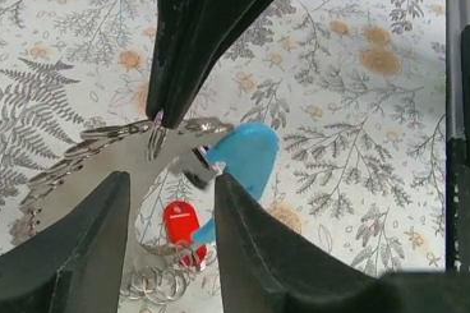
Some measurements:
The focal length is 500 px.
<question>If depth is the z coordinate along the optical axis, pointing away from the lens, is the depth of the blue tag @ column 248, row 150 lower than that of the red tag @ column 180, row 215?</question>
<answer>Yes.</answer>
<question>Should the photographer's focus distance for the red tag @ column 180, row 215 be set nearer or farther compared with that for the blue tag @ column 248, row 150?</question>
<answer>Farther.</answer>
